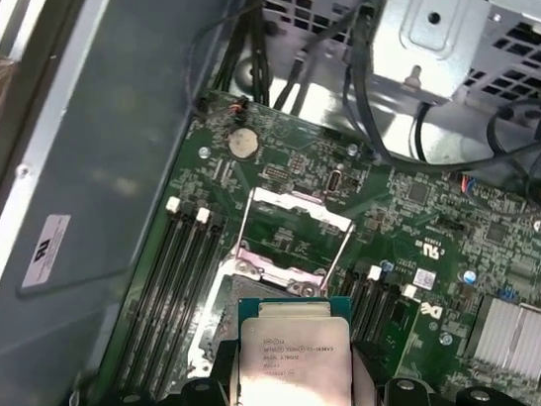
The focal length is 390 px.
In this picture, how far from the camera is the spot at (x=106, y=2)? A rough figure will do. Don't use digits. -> Twelve centimetres.
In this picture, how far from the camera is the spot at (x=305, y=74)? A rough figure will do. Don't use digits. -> Twenty-nine centimetres.
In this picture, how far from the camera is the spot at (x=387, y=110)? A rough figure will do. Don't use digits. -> Twenty-eight centimetres.
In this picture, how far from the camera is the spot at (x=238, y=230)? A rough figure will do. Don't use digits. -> Twenty-seven centimetres.
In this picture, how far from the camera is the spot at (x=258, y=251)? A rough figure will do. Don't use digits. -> Twenty-six centimetres.
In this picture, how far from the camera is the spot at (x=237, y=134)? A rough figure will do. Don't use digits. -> Twenty-six centimetres.
